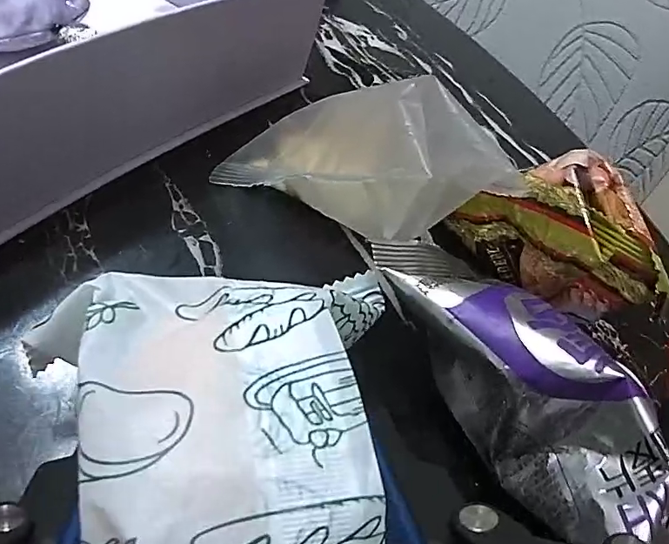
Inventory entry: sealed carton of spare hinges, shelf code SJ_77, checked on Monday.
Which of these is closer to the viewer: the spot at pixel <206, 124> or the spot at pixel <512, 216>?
spot at pixel <512, 216>

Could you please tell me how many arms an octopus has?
Eight arms

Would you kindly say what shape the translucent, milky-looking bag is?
Roughly a pyramid

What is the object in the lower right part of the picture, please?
It is a shiny silver and purple snack packet.

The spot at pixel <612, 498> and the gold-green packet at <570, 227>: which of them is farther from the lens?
gold-green packet at <570, 227>

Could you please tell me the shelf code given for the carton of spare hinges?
SJ_77

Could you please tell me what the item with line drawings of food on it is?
A paper-like food packet

